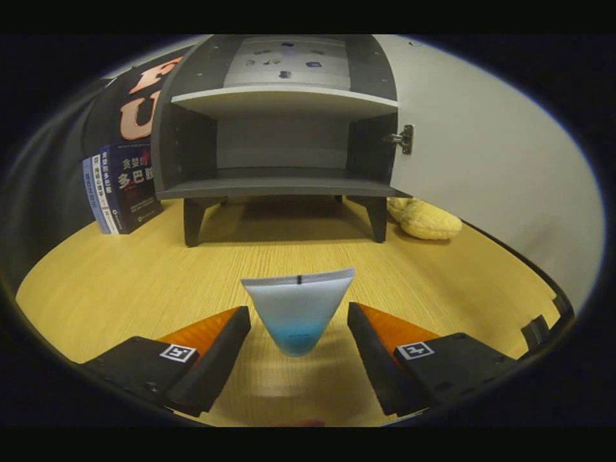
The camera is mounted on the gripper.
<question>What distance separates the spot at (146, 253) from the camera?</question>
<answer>26.9 cm</answer>
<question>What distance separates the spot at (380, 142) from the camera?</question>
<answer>34.8 cm</answer>
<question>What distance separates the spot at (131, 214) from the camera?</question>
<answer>32.7 cm</answer>
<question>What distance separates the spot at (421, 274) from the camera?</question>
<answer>26.4 cm</answer>
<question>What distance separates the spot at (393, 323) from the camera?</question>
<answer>11.0 cm</answer>
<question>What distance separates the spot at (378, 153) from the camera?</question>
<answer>35.8 cm</answer>
